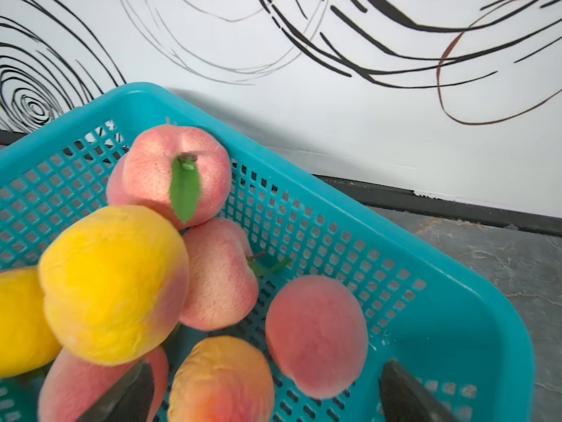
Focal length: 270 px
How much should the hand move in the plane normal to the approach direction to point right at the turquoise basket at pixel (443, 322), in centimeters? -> right 11.5 and down 6.3
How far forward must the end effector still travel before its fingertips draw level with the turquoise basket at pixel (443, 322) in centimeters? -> 6.1
